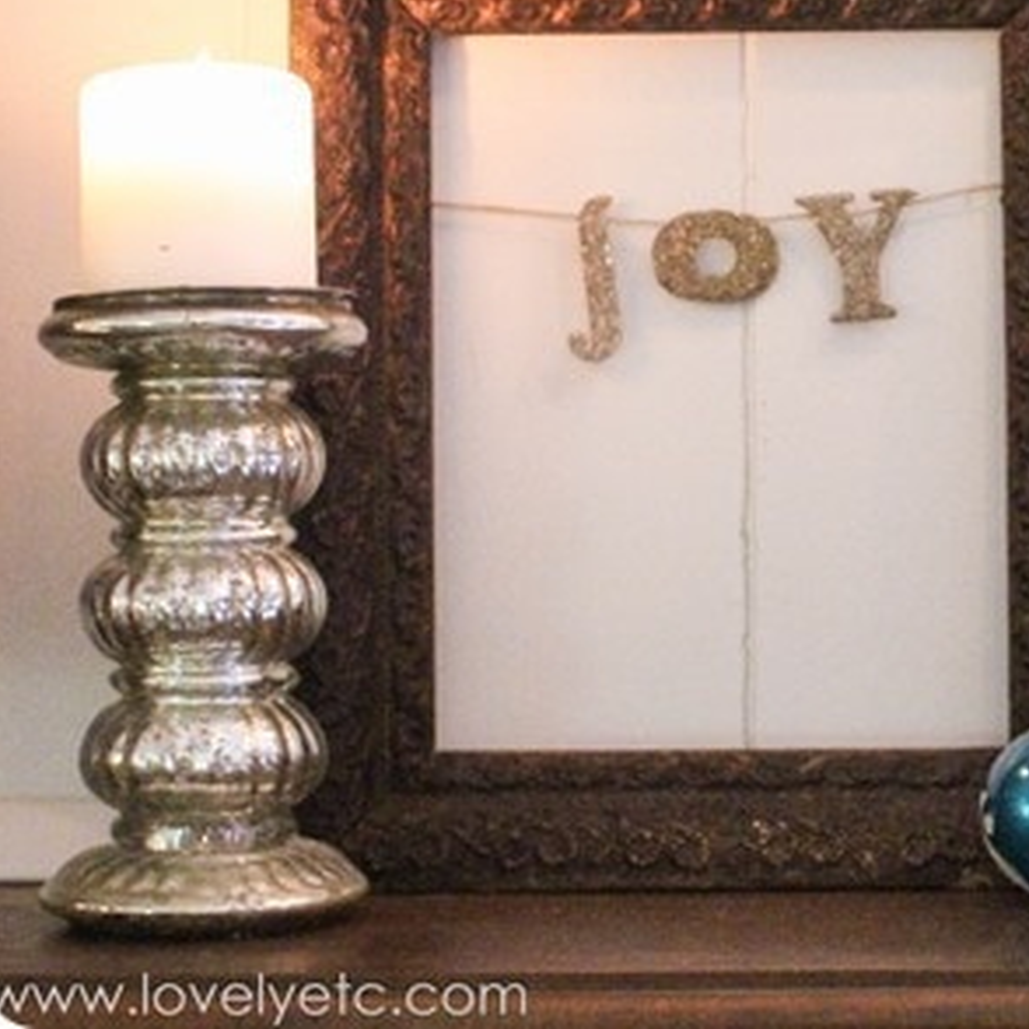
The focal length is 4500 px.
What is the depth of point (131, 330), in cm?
151.7
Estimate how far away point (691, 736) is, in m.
1.633
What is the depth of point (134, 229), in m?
1.536
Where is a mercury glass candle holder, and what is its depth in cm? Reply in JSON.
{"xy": [204, 610], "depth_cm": 152.5}
